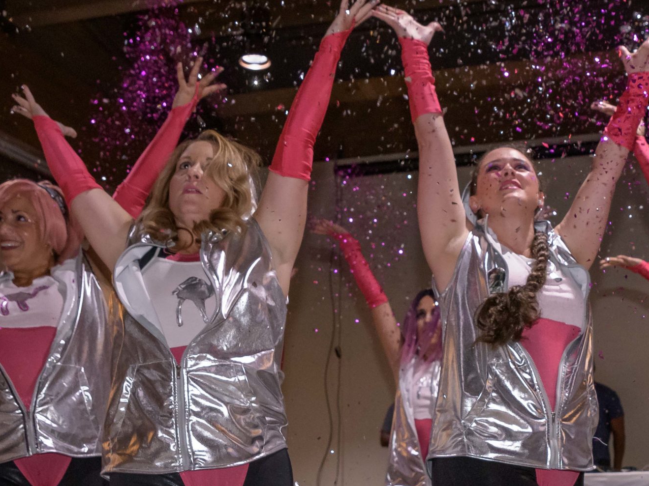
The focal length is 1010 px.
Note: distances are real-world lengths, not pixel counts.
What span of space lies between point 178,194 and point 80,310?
939 millimetres

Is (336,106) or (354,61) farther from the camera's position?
(336,106)

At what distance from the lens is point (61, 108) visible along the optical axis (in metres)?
6.44

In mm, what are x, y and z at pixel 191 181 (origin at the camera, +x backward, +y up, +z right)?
(-2317, 139, -297)

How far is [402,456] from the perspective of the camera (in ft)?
14.3

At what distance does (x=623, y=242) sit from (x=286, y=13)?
348 cm

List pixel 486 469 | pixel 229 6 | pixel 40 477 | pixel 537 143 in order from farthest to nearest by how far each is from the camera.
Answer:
pixel 537 143
pixel 229 6
pixel 40 477
pixel 486 469

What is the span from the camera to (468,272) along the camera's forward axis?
2382mm

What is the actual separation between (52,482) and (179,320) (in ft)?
3.26

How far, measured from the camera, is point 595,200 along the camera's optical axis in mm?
2417

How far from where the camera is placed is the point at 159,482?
202 cm

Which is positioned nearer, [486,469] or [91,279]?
[486,469]

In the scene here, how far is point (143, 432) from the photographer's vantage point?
2.06 metres

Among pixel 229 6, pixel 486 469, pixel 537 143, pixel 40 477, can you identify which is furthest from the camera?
pixel 537 143

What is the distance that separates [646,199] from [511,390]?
6.21 m

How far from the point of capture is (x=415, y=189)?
8128 millimetres

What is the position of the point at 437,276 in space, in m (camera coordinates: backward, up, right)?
(-2.43, -0.08, 0.27)

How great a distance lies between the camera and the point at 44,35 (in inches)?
241

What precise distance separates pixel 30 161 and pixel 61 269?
4994 mm

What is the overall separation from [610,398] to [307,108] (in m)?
5.81

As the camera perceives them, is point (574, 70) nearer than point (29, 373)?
No

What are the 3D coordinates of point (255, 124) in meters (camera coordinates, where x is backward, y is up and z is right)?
(-7.11, 0.83, -0.48)

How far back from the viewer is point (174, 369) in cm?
209
